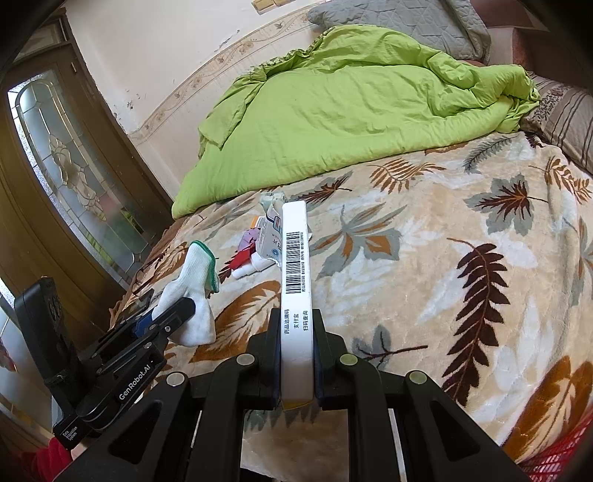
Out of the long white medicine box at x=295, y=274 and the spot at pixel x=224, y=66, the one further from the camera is the spot at pixel x=224, y=66.
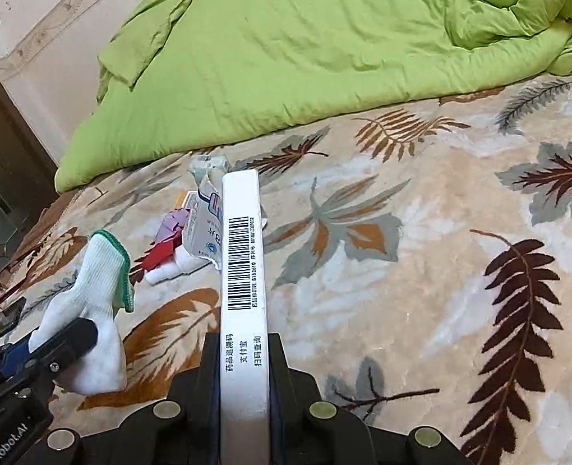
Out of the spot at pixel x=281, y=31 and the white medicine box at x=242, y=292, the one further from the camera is the spot at pixel x=281, y=31.
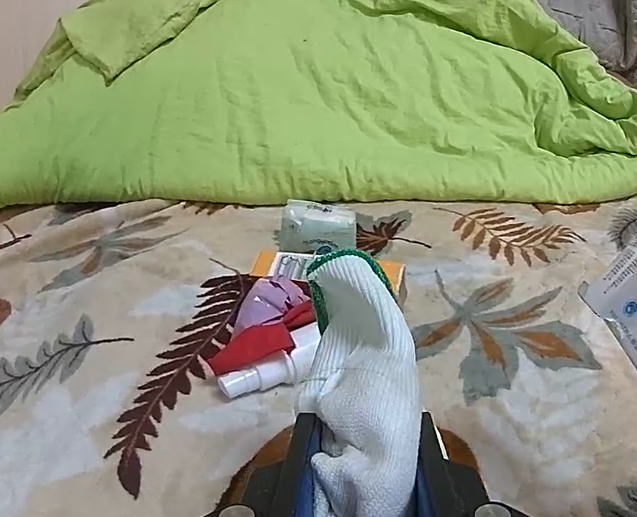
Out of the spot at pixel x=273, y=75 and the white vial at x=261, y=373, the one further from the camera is the spot at pixel x=273, y=75.
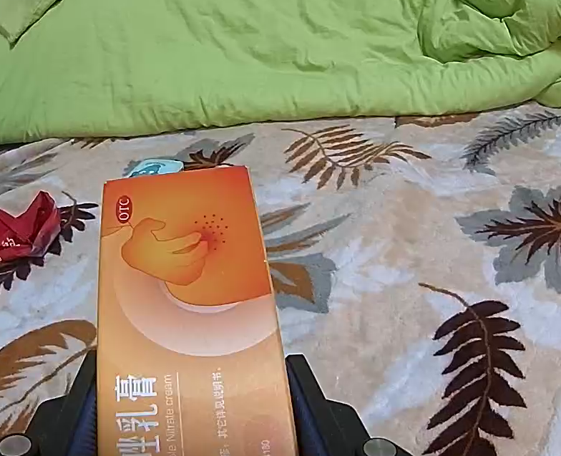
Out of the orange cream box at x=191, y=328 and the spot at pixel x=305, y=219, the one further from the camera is the spot at pixel x=305, y=219.
